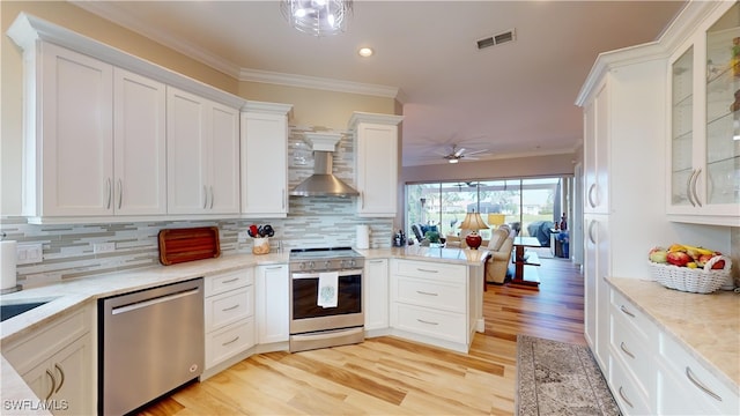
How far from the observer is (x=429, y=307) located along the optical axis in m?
2.83

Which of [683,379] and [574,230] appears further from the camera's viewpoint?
[574,230]

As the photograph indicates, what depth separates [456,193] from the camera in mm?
9555

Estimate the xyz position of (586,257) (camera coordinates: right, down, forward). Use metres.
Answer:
(2.07, 0.47, 2.70)

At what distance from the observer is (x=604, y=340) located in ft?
7.09

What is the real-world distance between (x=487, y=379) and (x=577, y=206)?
226 inches

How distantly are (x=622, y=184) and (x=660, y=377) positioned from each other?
4.07ft

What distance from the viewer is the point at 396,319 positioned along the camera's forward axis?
9.82ft

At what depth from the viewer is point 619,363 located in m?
1.83

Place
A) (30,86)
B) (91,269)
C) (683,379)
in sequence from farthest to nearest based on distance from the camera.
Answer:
1. (91,269)
2. (30,86)
3. (683,379)

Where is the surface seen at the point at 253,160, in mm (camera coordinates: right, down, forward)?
(-1178, -486, 2863)

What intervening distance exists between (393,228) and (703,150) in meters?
2.61

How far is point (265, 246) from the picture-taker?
3.01m

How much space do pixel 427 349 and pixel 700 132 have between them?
8.23 feet

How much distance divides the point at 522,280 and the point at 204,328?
16.8 feet

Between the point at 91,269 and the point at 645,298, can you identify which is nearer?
the point at 645,298

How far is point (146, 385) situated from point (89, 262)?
38.0 inches

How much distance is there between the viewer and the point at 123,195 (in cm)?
197

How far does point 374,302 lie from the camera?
9.71ft

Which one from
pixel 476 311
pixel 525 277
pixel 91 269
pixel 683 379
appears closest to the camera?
pixel 683 379

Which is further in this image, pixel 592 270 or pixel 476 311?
pixel 476 311

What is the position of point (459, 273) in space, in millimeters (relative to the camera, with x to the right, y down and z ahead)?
(853, 622, 2688)

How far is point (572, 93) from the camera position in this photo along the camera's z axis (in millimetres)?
3529
